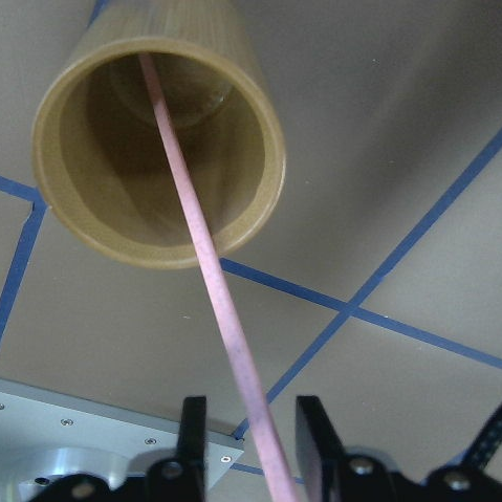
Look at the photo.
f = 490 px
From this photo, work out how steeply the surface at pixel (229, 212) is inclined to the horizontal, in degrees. 90
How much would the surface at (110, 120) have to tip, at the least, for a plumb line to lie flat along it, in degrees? 2
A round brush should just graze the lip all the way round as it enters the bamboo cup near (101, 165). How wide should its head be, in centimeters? 7.4
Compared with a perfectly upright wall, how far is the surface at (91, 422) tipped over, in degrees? 89
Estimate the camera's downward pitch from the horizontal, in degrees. 53
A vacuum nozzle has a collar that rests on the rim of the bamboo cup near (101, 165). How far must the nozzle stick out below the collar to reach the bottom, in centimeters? 11.4
